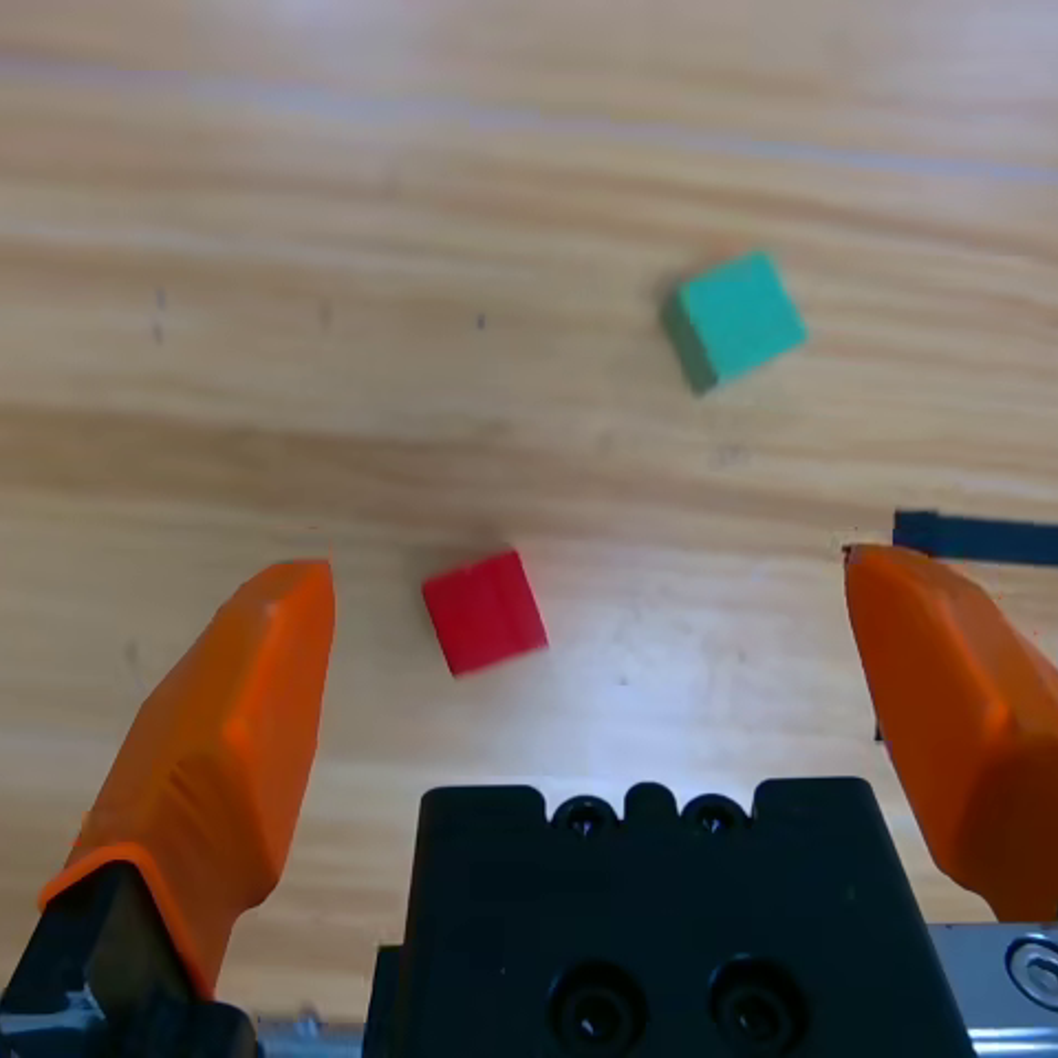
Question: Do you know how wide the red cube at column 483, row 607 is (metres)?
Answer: 0.039 m.

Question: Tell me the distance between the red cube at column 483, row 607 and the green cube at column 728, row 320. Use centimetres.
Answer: 14.7 cm.

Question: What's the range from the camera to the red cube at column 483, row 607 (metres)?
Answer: 0.333 m.

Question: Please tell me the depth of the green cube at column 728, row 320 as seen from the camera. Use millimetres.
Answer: 341 mm.

